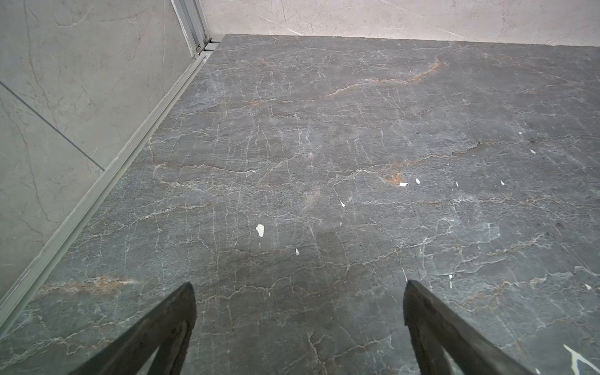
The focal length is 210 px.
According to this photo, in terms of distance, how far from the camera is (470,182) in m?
0.190

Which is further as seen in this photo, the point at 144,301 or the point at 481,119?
the point at 481,119

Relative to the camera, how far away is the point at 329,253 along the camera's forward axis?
16.0 centimetres

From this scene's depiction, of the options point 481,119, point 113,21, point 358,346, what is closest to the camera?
point 358,346

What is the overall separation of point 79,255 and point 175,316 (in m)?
0.152

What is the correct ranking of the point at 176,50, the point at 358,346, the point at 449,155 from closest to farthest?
the point at 358,346 < the point at 449,155 < the point at 176,50

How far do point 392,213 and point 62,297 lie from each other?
0.835 feet

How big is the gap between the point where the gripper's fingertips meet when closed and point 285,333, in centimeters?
5.6

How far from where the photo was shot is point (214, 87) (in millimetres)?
298

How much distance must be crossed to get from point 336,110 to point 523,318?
0.738 feet

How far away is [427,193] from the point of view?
186mm

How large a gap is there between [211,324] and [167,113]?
0.809ft

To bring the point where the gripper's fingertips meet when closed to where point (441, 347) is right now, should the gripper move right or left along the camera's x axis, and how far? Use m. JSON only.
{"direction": "right", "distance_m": 0.054}

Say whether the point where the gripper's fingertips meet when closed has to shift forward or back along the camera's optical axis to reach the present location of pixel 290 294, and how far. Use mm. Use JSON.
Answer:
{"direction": "forward", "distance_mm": 51}

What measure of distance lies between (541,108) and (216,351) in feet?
1.294

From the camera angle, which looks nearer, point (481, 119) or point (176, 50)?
point (481, 119)

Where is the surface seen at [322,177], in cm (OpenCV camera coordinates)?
(2.2, -0.4, 19.9)

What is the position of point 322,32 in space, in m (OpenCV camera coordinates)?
(0.041, -0.248, 0.375)

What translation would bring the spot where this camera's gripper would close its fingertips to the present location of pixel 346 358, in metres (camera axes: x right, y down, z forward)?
(0.029, 0.048, 0.031)

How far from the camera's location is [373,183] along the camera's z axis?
0.636 feet

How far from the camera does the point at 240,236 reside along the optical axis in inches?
6.70

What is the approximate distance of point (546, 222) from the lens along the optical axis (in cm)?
16.7

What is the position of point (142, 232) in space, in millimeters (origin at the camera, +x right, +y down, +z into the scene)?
(-132, 40, 175)

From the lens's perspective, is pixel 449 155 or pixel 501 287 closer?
pixel 501 287

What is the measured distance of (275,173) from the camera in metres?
0.204

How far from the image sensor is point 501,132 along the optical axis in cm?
22.4

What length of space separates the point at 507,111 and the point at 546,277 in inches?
7.23
